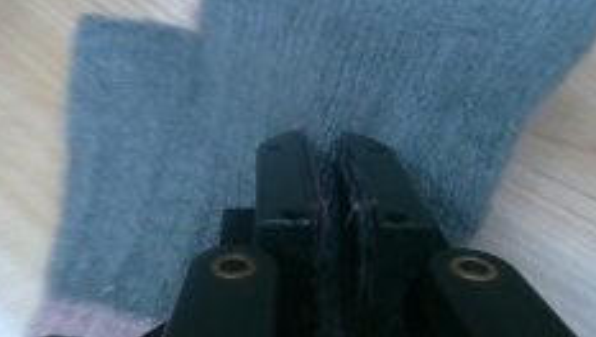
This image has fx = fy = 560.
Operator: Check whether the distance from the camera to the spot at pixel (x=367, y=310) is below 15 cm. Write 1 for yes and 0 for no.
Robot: 1
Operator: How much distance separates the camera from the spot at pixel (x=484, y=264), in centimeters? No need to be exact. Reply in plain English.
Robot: Relative to the camera, the spot at pixel (x=484, y=264) sits at a depth of 7 cm.
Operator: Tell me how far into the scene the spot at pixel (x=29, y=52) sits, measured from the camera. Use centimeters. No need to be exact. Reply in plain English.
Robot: In camera coordinates, the spot at pixel (x=29, y=52) has a depth of 14 cm.
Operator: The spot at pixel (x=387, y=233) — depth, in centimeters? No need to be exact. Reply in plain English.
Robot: Measured from the camera, the spot at pixel (x=387, y=233) is 7 cm away.
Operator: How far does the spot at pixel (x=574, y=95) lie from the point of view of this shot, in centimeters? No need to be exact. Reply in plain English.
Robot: The spot at pixel (x=574, y=95) appears at a camera distance of 14 cm.
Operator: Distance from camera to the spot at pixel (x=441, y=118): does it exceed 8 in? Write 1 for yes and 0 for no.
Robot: 0
